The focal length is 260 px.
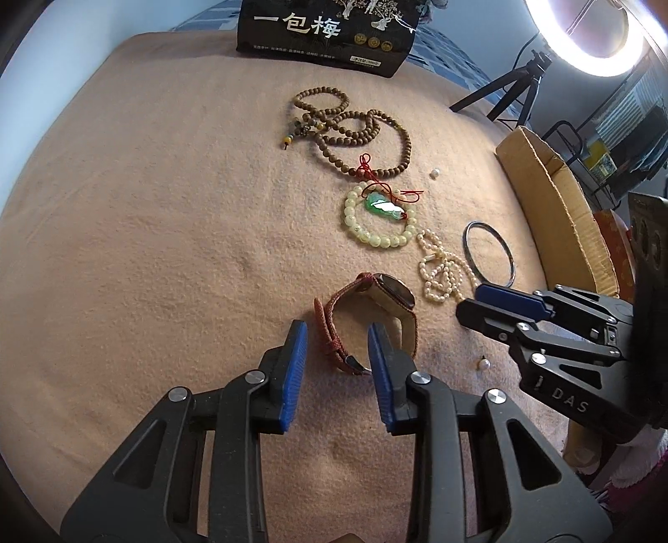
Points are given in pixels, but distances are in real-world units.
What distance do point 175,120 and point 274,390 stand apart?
22.9cm

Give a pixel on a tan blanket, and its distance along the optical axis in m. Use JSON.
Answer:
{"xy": [146, 250], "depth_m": 0.128}

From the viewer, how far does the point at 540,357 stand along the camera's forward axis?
84 mm

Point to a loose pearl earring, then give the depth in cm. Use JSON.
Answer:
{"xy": [483, 364], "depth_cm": 15.8}

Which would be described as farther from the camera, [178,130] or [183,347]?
[178,130]

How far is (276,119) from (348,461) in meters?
0.264

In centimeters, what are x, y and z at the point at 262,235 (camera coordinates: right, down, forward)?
(-4.5, -1.8, 15.5)

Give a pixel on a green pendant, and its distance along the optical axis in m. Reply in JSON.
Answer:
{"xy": [376, 203], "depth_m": 0.189}

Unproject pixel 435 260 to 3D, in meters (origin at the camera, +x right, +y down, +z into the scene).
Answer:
(0.076, -0.003, 0.186)

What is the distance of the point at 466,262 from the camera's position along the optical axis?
195mm

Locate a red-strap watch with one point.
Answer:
[368,317]

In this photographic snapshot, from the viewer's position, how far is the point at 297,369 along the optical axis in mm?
92

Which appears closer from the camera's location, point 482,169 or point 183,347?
point 183,347

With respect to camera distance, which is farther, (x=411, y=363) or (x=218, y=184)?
(x=218, y=184)

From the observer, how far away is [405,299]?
14.3cm

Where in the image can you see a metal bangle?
[488,252]

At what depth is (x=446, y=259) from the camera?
0.607 feet

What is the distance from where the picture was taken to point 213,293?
0.133 m

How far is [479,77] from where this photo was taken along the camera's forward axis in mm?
599

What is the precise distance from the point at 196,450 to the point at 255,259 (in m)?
0.112

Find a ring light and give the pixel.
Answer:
(585, 33)

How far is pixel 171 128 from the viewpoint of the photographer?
0.544 feet

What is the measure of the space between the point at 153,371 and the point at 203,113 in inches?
8.27
